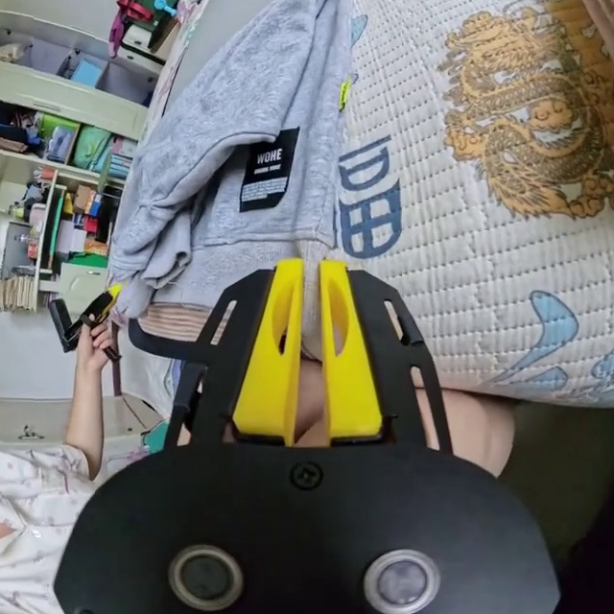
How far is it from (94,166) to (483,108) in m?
3.721

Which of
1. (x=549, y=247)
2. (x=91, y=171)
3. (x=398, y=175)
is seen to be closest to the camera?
(x=549, y=247)

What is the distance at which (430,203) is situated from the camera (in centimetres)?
19.4

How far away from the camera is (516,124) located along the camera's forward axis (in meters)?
0.139

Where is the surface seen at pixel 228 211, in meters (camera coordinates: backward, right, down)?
(-0.314, -0.097, -0.116)

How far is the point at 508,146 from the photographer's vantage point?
146 millimetres

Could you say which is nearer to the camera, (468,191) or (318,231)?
(468,191)

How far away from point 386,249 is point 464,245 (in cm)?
6.7

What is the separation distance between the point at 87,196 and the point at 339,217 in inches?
136.90

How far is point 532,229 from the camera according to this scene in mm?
145

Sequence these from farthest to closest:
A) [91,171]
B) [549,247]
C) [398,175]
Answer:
[91,171] → [398,175] → [549,247]

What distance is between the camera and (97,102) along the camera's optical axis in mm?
2056

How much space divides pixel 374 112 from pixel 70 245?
3666mm

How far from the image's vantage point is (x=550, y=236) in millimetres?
138

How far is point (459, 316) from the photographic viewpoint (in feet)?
0.623

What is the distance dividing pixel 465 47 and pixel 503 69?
1.82 inches

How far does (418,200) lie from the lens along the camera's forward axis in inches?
7.90

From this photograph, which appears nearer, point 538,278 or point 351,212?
point 538,278

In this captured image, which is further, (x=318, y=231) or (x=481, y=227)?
(x=318, y=231)

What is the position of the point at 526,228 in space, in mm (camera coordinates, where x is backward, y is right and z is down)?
(-148, 153, -49)

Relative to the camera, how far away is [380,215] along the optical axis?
225 millimetres

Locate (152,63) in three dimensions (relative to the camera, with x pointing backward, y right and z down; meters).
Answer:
(-1.826, -1.660, -2.470)

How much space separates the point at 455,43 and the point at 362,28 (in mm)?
138
